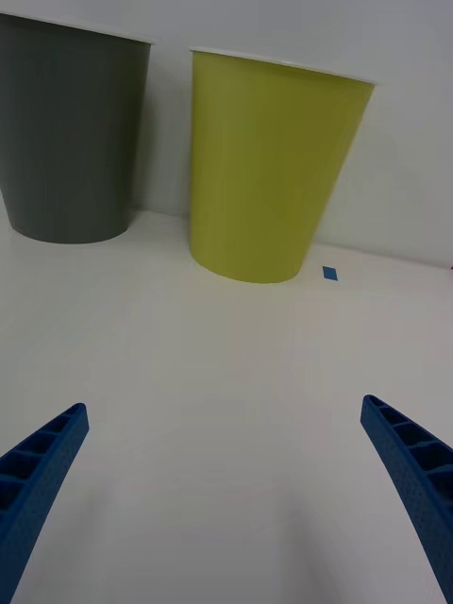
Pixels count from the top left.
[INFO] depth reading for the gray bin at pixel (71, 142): 40 centimetres.
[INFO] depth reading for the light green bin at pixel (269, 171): 38 centimetres.
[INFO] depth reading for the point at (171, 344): 34 centimetres.
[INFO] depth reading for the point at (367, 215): 58 centimetres.
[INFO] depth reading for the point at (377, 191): 56 centimetres.
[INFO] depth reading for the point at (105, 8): 46 centimetres.
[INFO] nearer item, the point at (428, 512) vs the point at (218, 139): The point at (428, 512).
